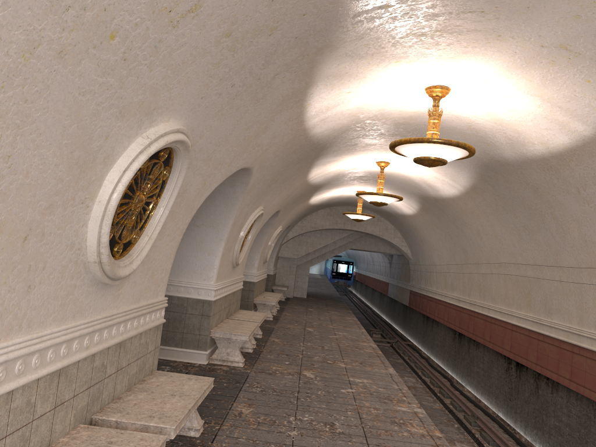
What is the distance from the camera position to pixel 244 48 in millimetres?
3560

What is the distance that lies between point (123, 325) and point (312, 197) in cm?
1119

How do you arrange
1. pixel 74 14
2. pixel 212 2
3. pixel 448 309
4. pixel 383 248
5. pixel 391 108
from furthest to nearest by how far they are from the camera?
pixel 383 248 > pixel 448 309 > pixel 391 108 > pixel 212 2 > pixel 74 14

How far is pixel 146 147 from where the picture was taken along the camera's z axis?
3268 millimetres

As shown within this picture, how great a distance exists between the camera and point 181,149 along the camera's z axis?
150 inches

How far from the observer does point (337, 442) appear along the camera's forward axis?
17.1ft

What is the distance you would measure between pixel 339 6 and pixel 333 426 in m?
4.27

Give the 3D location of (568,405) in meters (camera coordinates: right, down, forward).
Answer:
(4.23, 2.84, 8.05)

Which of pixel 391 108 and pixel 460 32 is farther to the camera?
pixel 391 108

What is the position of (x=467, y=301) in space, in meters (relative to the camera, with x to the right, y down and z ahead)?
(4.37, 2.02, 13.34)

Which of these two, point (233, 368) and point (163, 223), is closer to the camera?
point (163, 223)

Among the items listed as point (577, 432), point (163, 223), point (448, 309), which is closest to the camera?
point (163, 223)

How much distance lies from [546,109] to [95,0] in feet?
17.2

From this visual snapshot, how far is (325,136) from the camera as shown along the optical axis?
25.7 ft

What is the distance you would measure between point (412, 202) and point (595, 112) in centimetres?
929

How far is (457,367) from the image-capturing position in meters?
14.0

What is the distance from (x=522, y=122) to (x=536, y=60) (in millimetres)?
1582

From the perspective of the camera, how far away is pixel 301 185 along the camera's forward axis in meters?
11.5

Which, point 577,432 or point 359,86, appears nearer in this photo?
point 359,86

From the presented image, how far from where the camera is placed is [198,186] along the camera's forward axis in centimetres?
508

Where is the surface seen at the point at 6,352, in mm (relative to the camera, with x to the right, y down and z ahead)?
(-1422, 628, 2515)

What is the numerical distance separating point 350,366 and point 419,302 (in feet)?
35.1

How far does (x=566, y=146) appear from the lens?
20.7 feet
